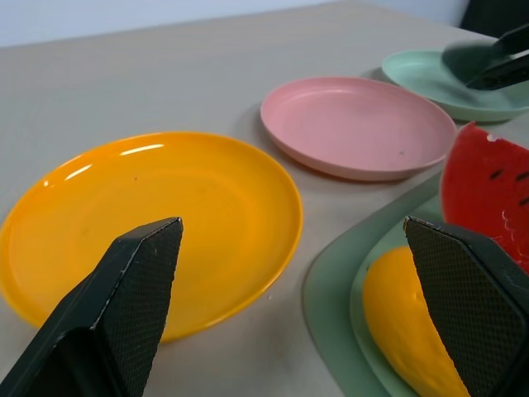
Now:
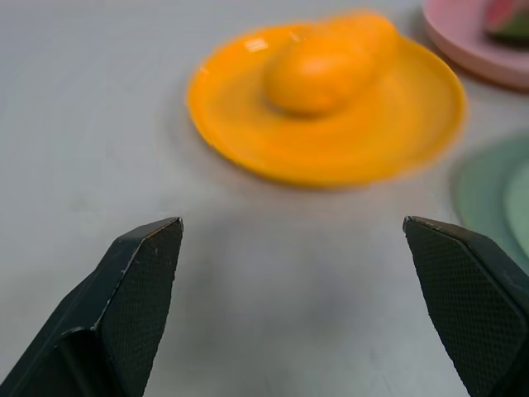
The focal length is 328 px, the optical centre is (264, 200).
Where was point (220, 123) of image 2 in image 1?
[45, 259]
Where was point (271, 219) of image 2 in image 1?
hidden
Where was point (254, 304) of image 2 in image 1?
out of view
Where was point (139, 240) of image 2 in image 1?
on the gripper
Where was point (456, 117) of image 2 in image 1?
[293, 212]
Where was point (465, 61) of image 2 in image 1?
[298, 152]
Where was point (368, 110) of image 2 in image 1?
[213, 214]
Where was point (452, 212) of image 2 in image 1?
[301, 316]
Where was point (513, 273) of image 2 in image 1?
on the gripper
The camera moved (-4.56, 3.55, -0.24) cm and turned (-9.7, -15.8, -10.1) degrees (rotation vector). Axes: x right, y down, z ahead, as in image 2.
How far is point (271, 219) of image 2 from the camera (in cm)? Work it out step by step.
Match in image 1: hidden, so can't triangulate
Depth ~ 18.5 cm
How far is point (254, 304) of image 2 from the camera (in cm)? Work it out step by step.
Match in image 1: out of view, so can't triangulate
Depth ~ 14.9 cm
